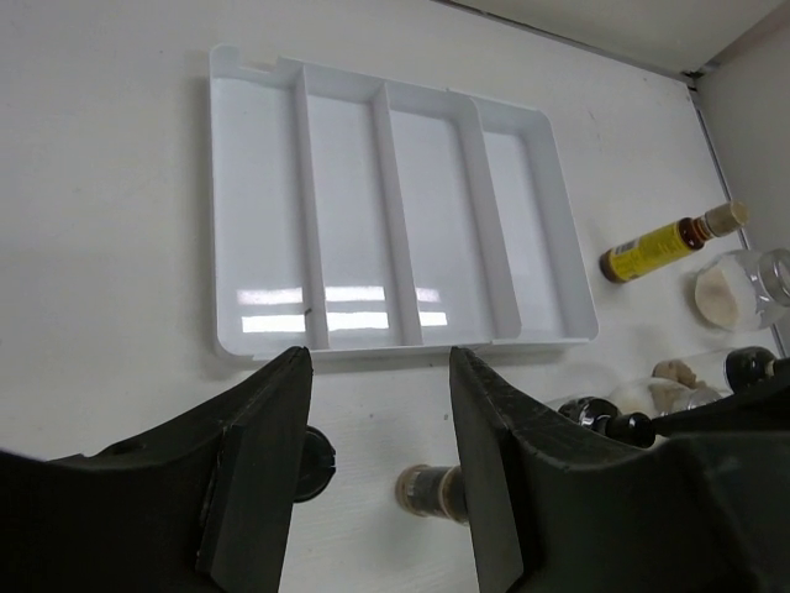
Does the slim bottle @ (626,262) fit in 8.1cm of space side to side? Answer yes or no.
yes

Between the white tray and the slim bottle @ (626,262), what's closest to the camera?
white tray

